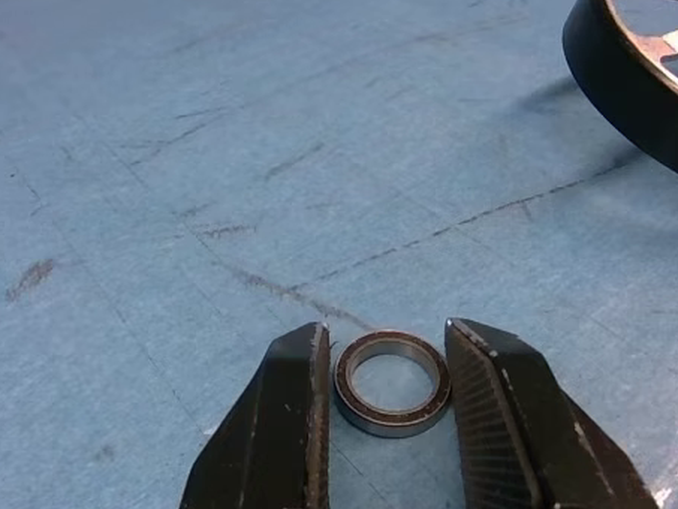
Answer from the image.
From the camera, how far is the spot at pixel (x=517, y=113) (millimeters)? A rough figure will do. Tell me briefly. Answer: Roughly 169 millimeters.
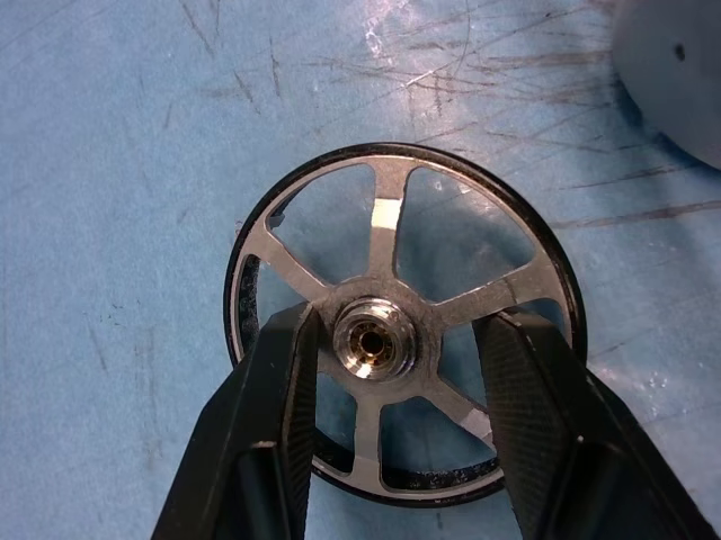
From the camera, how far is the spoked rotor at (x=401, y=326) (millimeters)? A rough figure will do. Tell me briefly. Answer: Roughly 100 millimeters.
